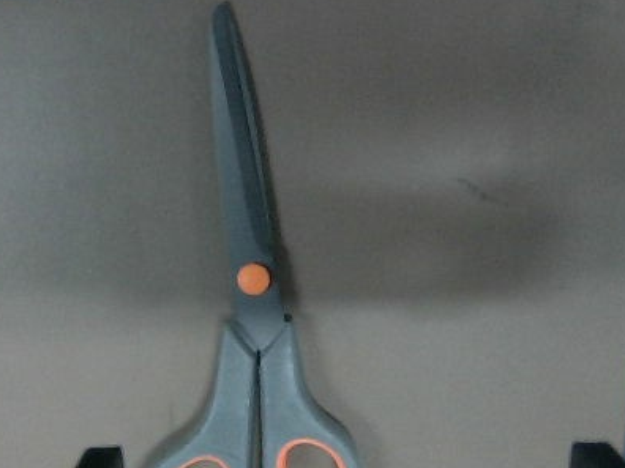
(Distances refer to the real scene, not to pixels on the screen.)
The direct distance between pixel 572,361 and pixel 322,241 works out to 8.8 cm.
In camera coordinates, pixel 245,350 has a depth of 23.9 cm.
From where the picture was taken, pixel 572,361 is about 23.4 cm away.
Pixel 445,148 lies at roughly 22.1 cm from the camera.
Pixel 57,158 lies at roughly 23.1 cm from the camera.
